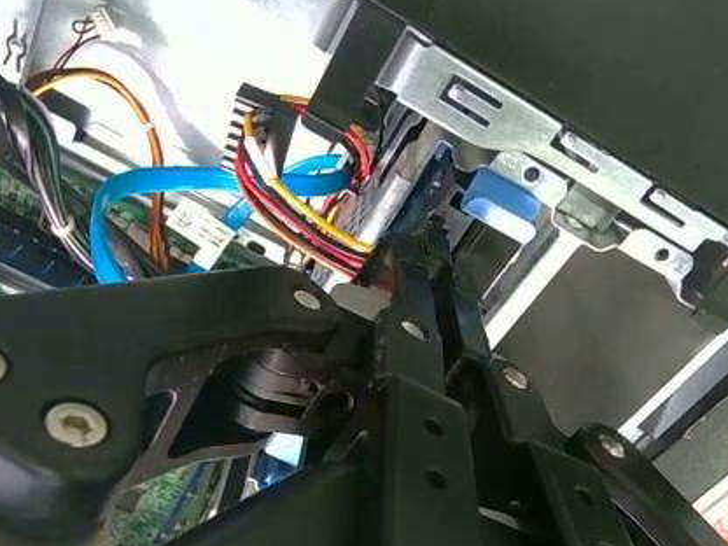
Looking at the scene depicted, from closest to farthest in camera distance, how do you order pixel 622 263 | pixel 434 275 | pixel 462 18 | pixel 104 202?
pixel 462 18 → pixel 434 275 → pixel 104 202 → pixel 622 263

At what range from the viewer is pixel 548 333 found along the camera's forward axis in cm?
27.9

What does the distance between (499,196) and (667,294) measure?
0.078m

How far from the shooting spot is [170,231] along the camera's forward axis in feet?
0.929

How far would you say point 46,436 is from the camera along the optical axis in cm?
6.6

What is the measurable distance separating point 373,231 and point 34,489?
0.374ft

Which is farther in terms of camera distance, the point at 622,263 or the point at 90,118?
the point at 90,118

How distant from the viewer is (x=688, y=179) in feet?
0.429

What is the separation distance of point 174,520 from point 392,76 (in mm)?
355

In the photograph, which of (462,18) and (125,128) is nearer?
(462,18)

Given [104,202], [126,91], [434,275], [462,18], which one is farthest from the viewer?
[126,91]

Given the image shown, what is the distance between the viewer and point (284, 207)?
0.512 feet

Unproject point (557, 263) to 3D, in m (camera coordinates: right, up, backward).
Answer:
(0.045, 0.002, -0.162)

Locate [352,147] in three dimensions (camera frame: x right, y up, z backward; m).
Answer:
(-0.003, 0.037, -0.213)

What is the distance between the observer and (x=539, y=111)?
0.131m

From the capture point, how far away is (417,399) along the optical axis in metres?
0.092

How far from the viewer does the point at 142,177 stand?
0.192 meters

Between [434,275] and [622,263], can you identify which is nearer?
[434,275]

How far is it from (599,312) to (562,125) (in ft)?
0.410

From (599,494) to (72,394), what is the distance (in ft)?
0.221

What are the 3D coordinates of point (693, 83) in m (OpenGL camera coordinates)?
(0.058, 0.033, -0.123)

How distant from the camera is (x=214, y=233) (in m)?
0.274
